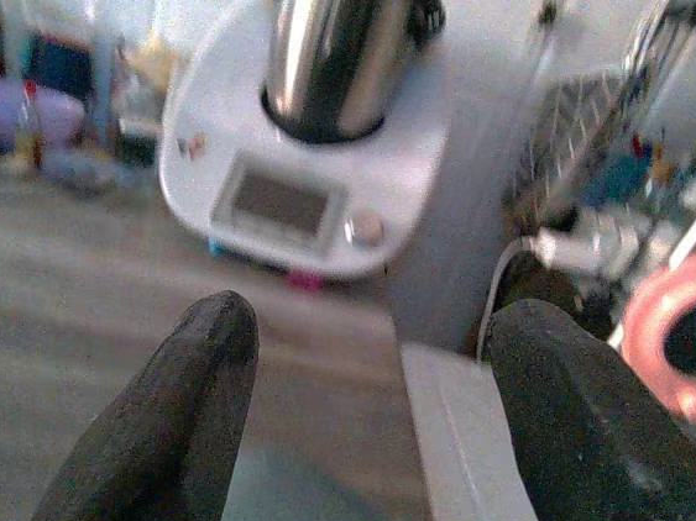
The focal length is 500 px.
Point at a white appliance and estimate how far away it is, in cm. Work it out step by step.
Location: (330, 210)
Edge pixels: (166, 113), (438, 167)
Apparent size = sqrt((438 - 166)**2 + (167 - 113)**2) = 277 px
Actual size ~ 30.1 cm
Depth = focal length * actual size / apparent size = 500 * 30.1 / 277 = 54.3 cm
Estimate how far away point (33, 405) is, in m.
0.256
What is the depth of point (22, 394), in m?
0.260
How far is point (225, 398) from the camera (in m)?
0.077
